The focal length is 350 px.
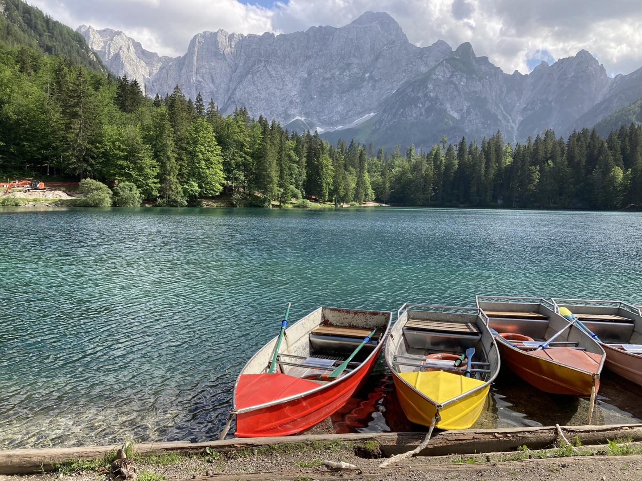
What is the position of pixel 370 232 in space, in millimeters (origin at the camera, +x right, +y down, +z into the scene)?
(7484, -1175, 52844)

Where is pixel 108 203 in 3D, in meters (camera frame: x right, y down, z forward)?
(-44.18, -7.74, 73.00)

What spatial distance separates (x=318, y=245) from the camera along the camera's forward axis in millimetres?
39312

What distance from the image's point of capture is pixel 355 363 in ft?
36.0

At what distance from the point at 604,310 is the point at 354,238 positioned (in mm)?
31580

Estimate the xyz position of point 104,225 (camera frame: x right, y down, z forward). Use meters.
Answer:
(-28.46, -2.02, 46.06)

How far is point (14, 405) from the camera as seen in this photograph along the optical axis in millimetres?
9281

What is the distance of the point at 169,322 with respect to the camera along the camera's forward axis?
16.1 meters

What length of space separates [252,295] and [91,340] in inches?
330

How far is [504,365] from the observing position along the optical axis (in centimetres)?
1197

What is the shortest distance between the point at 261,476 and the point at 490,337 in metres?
8.76

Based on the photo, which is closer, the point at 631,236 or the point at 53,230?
the point at 53,230

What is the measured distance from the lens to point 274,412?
24.2 feet

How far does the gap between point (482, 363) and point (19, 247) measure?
119 feet

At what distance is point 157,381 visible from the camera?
430 inches

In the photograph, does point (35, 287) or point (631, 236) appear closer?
point (35, 287)

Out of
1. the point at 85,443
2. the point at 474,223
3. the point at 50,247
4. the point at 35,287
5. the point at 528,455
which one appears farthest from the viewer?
the point at 474,223

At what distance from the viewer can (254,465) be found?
6312 mm

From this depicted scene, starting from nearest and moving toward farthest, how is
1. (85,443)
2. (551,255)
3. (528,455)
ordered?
(528,455)
(85,443)
(551,255)

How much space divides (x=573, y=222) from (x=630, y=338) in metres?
74.1

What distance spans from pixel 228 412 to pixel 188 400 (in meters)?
1.35

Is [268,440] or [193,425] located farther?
[193,425]

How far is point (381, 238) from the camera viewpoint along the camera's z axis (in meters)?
46.3
